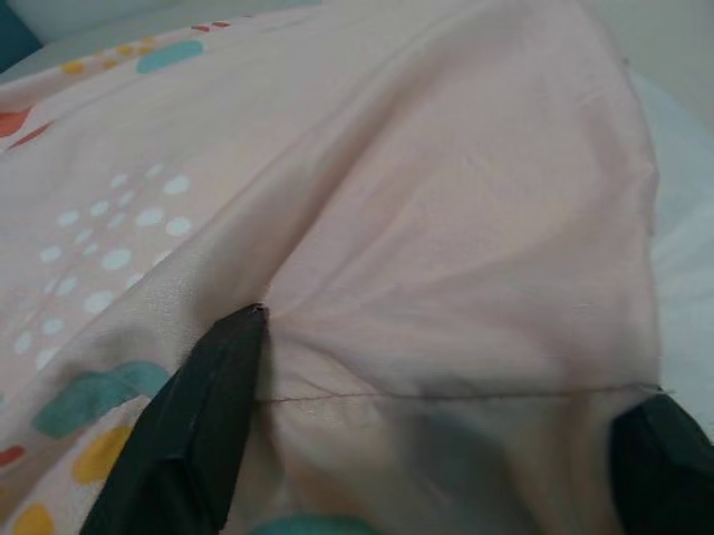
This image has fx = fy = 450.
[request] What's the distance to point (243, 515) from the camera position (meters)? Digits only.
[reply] 0.091
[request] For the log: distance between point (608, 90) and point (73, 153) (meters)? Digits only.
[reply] 0.168
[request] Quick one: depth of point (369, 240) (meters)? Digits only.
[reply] 0.107
